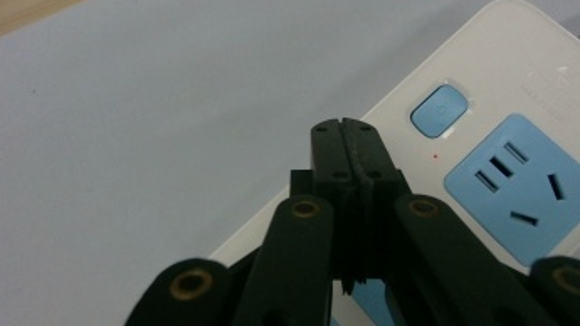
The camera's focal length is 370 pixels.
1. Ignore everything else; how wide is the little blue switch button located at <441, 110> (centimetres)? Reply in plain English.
The little blue switch button located at <441, 110> is roughly 1.2 centimetres across.
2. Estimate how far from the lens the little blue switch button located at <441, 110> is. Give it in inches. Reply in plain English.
Looking through the camera, the little blue switch button located at <441, 110> is about 4.6 inches away.
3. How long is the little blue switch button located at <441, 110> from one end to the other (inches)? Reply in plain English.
End to end, the little blue switch button located at <441, 110> spans about 0.7 inches.
